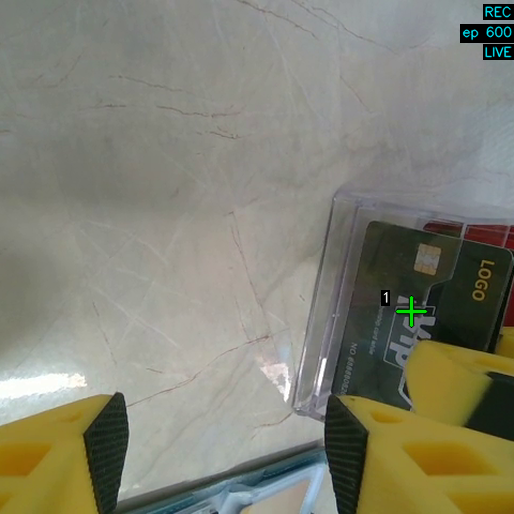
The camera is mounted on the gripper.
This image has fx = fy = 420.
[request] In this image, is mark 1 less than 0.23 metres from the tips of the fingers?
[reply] yes
